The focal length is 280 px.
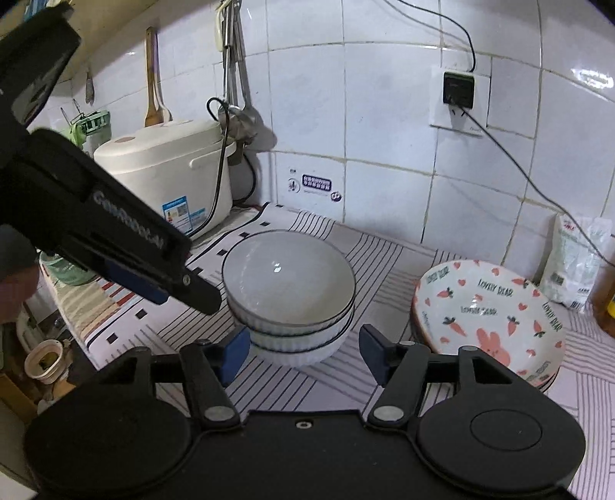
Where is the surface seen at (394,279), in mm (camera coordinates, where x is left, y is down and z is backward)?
(-130, 19, -390)

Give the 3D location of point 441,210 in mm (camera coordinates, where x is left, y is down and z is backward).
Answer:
(-223, -89, -415)

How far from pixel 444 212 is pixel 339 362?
29.6 cm

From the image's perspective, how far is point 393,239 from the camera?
0.460 metres

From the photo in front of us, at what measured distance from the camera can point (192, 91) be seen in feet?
1.787

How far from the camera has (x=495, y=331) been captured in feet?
0.873

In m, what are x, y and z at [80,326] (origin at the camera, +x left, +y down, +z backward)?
(0.342, 0.093, -0.331)

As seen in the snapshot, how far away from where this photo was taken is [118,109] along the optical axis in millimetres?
734

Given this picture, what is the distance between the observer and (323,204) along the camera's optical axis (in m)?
0.535

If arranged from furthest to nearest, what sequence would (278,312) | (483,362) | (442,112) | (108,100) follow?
(108,100), (442,112), (278,312), (483,362)

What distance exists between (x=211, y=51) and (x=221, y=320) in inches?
21.39

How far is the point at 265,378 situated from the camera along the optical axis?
0.891ft

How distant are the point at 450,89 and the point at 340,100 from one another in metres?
0.199

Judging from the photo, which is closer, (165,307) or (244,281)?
(244,281)

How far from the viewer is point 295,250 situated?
284 millimetres

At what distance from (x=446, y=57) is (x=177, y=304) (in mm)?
515

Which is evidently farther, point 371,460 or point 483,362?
point 483,362

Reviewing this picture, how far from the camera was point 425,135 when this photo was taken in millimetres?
367

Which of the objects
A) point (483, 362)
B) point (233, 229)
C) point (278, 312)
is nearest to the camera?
point (483, 362)

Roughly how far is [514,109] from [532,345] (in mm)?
310

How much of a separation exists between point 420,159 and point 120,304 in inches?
20.21

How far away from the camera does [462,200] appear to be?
15.23 inches

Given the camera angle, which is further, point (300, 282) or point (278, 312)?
point (300, 282)
